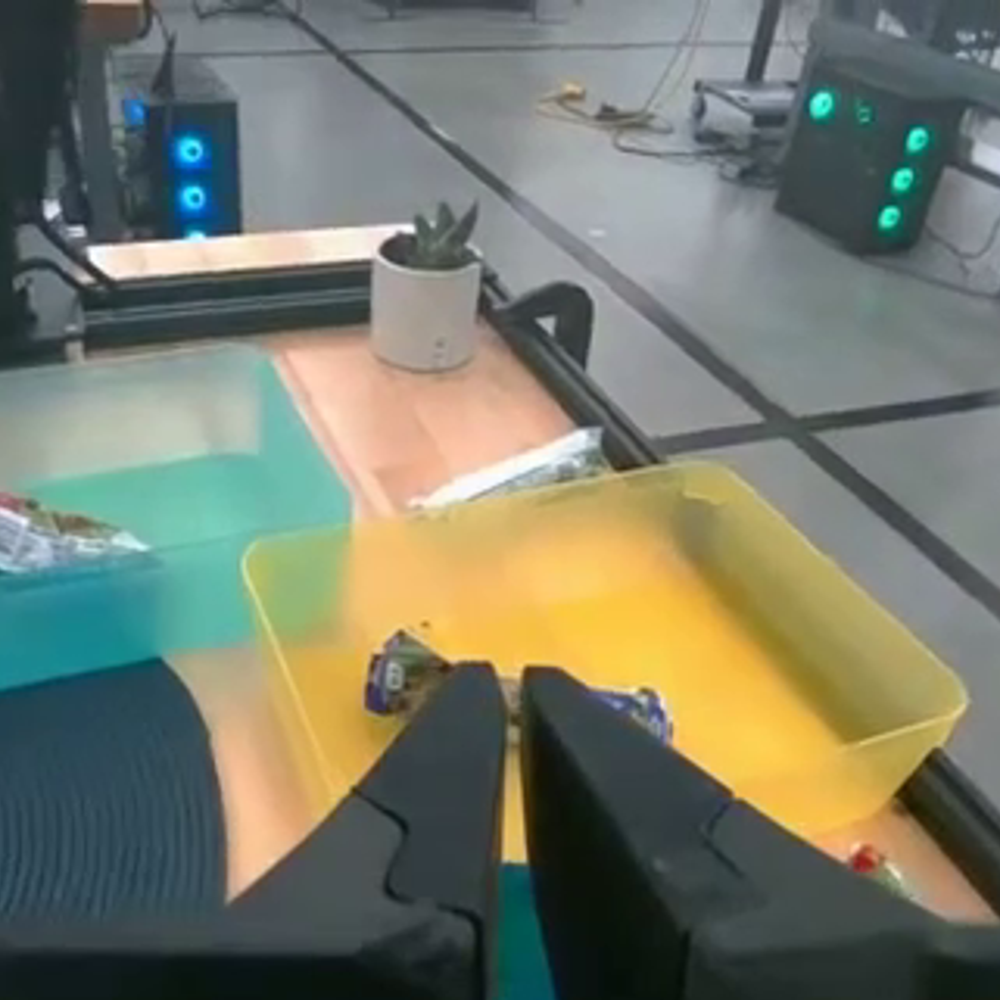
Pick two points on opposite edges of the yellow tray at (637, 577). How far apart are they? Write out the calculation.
True size ≈ 29.1 cm
Edges: (260, 627), (935, 657)
Size in the image = √((935 − 260)² + (657 − 627)²) = 676 px
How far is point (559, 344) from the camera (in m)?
0.730
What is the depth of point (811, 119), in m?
3.439
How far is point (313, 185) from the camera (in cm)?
350.9
